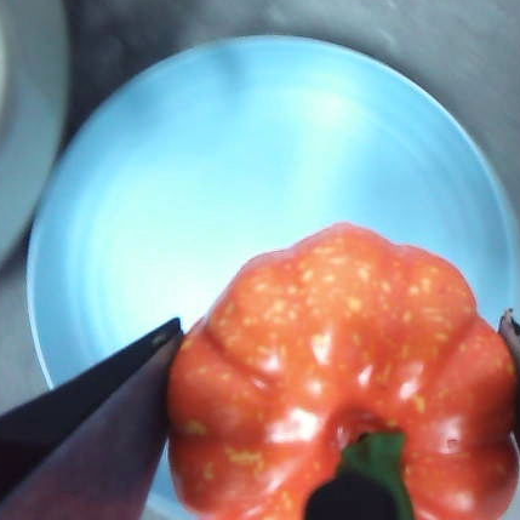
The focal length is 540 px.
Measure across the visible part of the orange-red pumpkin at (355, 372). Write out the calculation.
Actual span ≈ 7.0 cm
Edges: (171, 372), (514, 372)
Span in pixels = 514 − 171 = 343 px
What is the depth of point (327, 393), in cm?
9.5
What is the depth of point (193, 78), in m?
0.233
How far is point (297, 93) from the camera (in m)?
0.245
